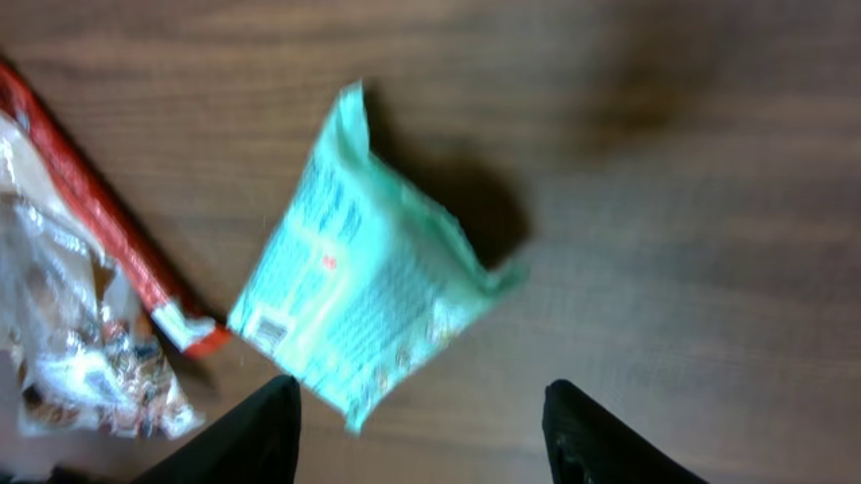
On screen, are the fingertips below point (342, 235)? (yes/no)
yes
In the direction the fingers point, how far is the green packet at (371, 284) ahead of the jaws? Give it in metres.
0.048 metres
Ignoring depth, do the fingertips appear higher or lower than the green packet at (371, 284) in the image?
lower
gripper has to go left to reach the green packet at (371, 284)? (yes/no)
yes
